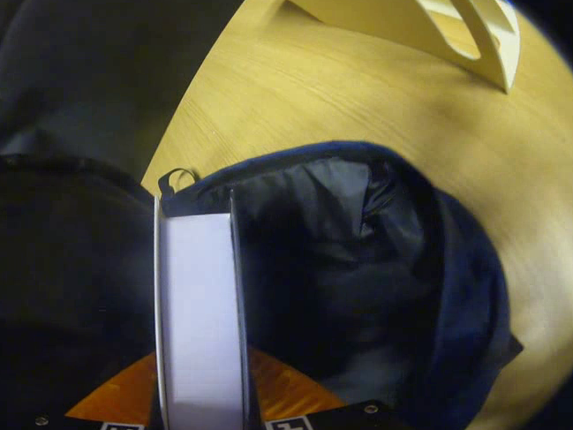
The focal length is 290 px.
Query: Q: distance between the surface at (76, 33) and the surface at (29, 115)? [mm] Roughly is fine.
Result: ~152 millimetres
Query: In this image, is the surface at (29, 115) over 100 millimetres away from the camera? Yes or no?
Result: yes
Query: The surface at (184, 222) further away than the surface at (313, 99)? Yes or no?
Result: no
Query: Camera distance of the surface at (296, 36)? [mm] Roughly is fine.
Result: ~278 millimetres
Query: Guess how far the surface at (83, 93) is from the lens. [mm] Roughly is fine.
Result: ~292 millimetres
